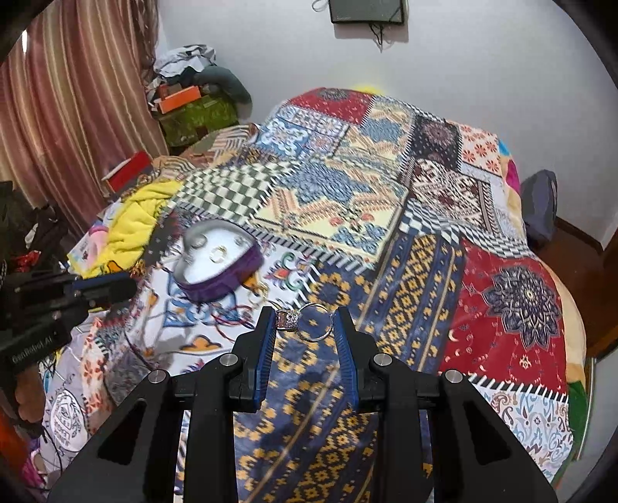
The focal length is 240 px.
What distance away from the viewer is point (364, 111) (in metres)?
0.600

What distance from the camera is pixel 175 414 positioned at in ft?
0.197

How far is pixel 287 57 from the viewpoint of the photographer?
112.4 cm

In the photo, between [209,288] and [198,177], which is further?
[198,177]

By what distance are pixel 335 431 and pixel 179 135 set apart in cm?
185.2

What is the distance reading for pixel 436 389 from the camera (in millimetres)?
63

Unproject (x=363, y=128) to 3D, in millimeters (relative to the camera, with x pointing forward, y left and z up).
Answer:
(573, -170, 348)

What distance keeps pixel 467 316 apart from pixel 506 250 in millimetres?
176

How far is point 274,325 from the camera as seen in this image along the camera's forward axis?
11.1cm

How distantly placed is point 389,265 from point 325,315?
8.3 centimetres

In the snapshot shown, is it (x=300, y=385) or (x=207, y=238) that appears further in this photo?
(x=207, y=238)

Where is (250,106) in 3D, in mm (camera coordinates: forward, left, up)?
(1531, 387, 1136)

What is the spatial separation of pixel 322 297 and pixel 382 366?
166 mm

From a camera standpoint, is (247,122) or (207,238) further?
(247,122)

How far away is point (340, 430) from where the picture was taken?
153mm

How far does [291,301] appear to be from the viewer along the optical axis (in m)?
0.242

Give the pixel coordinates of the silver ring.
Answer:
[314,320]

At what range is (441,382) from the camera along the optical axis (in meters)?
0.063
